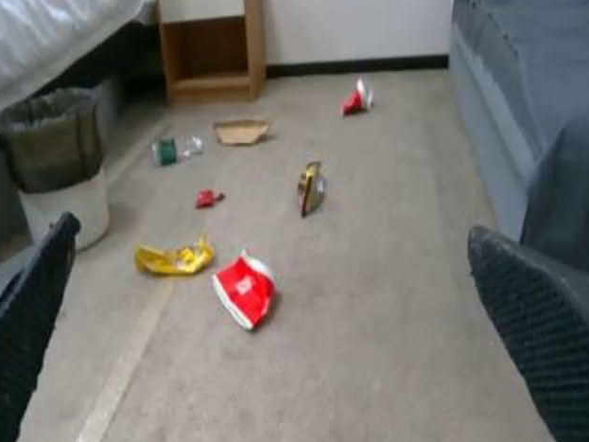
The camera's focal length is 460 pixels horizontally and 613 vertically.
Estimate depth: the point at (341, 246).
About 106.8 centimetres from the camera.
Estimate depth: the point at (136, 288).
About 97.4 centimetres from the camera.
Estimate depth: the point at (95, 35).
About 148.2 centimetres from the camera.
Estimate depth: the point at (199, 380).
About 76.3 centimetres from the camera.
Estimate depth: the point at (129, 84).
About 213.7 centimetres from the camera.
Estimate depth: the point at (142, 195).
About 133.0 centimetres from the camera.
